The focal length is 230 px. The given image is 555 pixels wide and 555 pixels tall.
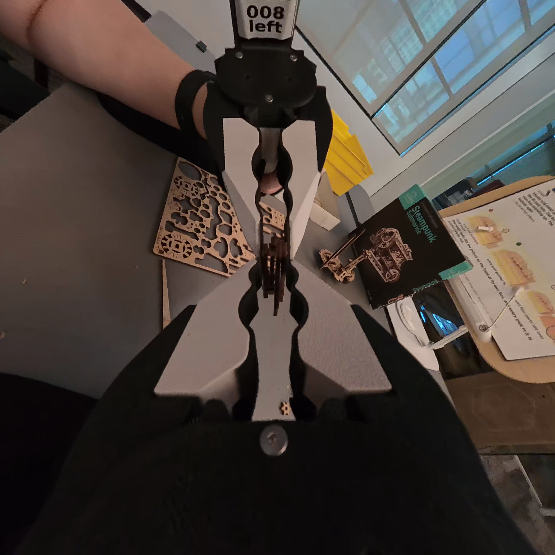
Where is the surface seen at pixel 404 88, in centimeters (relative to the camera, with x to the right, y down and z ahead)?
(139.6, -207.8, 255.8)

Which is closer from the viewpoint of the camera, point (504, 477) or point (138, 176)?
point (138, 176)

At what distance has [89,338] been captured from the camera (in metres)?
0.163

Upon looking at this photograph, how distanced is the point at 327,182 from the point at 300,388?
574 mm

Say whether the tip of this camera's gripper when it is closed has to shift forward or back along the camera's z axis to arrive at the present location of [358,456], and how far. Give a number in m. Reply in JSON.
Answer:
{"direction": "back", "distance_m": 0.106}

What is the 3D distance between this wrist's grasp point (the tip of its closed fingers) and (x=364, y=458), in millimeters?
119

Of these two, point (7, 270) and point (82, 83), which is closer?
point (7, 270)

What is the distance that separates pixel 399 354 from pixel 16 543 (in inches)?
6.95

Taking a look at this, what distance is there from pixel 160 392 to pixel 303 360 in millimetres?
41

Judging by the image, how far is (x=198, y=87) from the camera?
0.799 ft

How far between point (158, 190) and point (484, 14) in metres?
3.618

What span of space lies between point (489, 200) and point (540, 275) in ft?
0.579

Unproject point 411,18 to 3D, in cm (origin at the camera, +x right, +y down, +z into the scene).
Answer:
(122.3, -236.5, 213.0)

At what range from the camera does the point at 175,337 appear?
0.262 feet

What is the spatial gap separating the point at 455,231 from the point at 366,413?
530 millimetres

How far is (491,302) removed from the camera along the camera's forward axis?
0.376 metres

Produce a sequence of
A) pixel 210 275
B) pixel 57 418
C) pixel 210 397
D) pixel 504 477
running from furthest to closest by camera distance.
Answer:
1. pixel 504 477
2. pixel 210 275
3. pixel 57 418
4. pixel 210 397

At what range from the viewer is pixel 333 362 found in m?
0.071

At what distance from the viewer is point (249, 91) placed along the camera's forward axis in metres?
0.165

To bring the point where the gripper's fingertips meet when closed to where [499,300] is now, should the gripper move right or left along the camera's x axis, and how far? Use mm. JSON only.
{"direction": "right", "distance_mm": 358}

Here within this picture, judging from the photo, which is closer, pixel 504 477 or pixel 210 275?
pixel 210 275

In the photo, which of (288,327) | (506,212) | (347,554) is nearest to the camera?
(347,554)

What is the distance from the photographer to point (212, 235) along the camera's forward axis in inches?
11.24

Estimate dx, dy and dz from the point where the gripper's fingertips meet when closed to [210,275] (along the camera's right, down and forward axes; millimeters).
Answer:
(-71, 11, 101)

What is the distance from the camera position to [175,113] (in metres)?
0.265

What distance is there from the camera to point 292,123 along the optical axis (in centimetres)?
16.8

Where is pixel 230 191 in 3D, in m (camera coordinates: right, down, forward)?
(-0.032, -0.059, 0.158)
